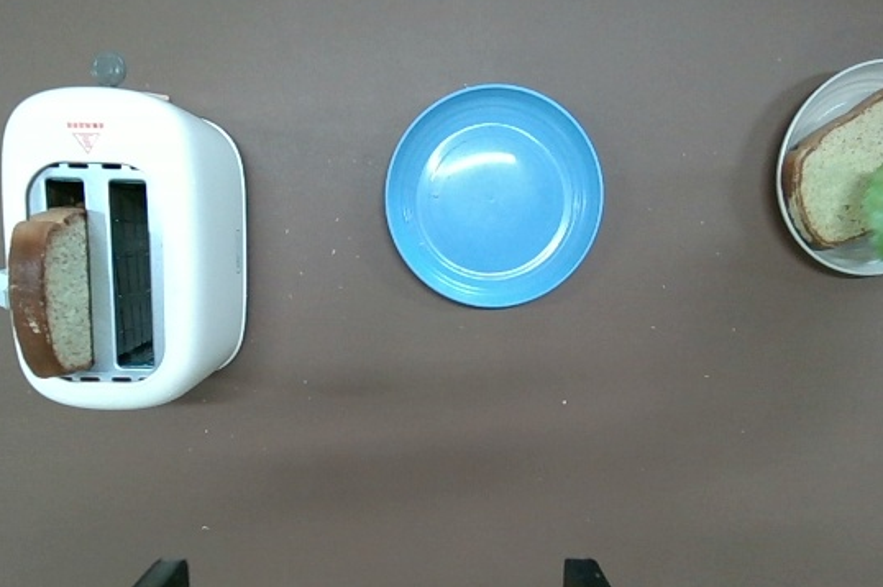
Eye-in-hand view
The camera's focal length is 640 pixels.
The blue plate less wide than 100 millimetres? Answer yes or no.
No
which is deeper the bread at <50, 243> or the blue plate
The blue plate
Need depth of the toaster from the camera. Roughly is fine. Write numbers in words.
Four hundred twenty-three millimetres
